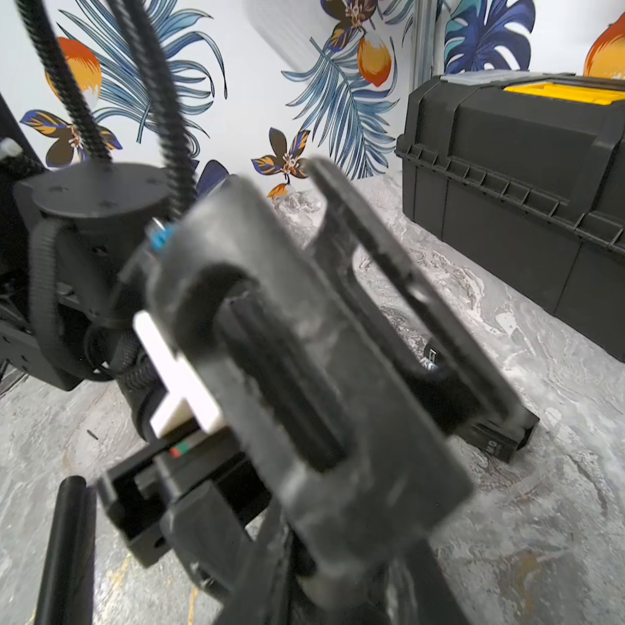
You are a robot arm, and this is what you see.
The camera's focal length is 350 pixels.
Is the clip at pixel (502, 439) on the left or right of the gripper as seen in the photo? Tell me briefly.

Right.

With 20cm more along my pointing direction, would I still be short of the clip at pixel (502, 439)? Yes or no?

No.

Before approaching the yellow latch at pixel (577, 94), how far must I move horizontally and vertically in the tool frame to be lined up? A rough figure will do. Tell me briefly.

It's 23cm to the right and 11cm up.

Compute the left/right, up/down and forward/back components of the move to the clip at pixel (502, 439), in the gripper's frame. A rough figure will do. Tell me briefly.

Shift 11cm to the right, 10cm down and 12cm forward.

